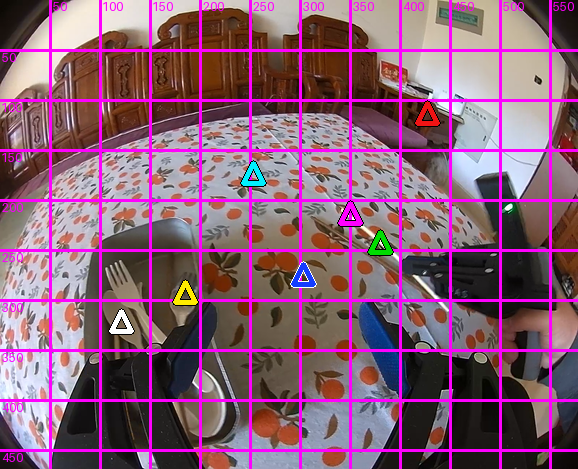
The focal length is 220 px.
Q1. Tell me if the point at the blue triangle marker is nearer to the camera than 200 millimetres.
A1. Nope.

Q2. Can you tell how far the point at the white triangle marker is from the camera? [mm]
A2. 160 millimetres.

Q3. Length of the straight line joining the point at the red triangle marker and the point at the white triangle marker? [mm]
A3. 1491 millimetres.

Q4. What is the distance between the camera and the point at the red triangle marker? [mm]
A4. 925 millimetres.

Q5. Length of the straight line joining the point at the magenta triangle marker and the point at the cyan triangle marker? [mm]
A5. 174 millimetres.

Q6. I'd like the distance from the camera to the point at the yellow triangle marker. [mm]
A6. 194 millimetres.

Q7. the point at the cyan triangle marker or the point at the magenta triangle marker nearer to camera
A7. The point at the magenta triangle marker.

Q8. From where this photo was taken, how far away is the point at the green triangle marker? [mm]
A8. 281 millimetres.

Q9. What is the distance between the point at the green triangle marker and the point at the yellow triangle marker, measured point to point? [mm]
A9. 243 millimetres.

